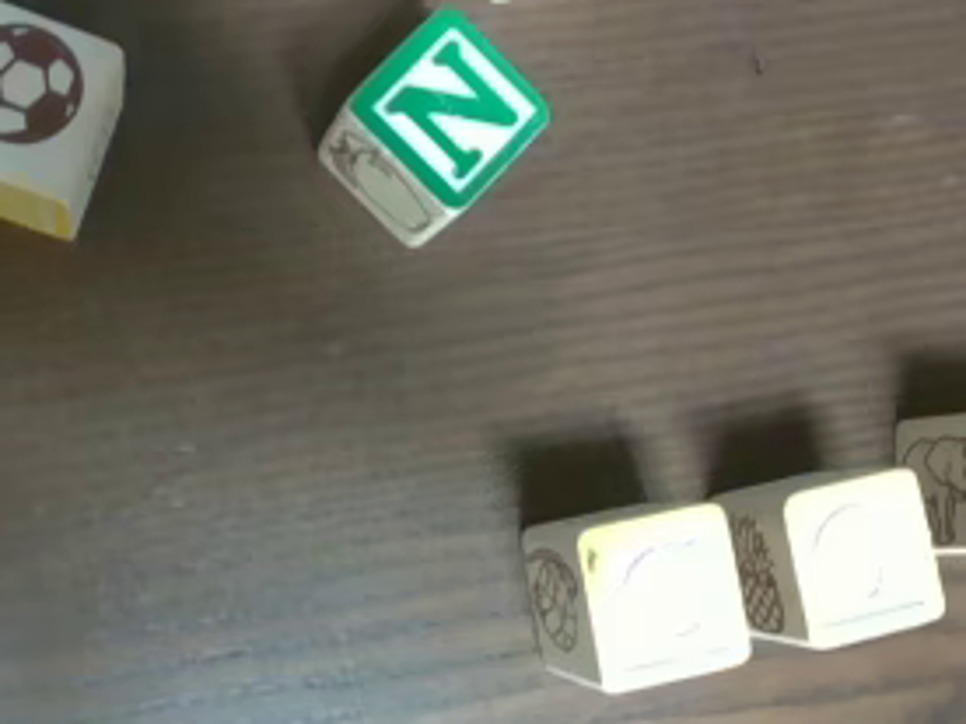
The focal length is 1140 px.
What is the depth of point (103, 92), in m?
0.196
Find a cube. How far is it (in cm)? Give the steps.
Pixel: (442, 113)
Edges: (359, 201), (503, 58)
Span in pixels = √((503 - 359)² + (201 - 58)²) = 203 px
Physical span ≈ 3.9 cm
Depth = focal length · physical span / span in pixels = 1140 · 3.9 / 203 = 21.9 cm
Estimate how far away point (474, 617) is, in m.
0.231
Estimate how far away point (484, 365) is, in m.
0.236
